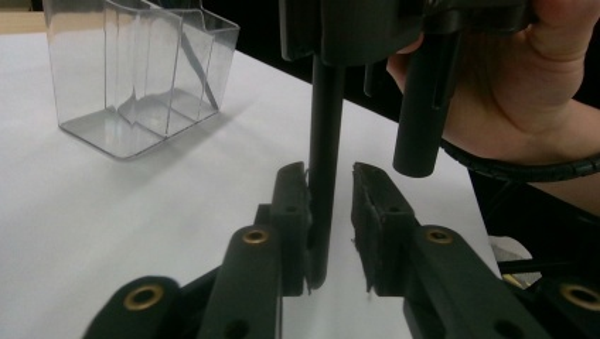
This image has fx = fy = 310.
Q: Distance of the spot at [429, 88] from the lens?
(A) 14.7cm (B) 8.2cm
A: A
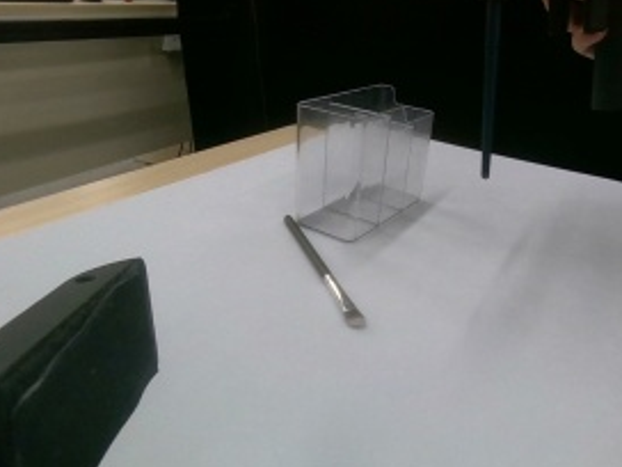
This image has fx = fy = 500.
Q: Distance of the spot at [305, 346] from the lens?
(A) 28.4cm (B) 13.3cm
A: A
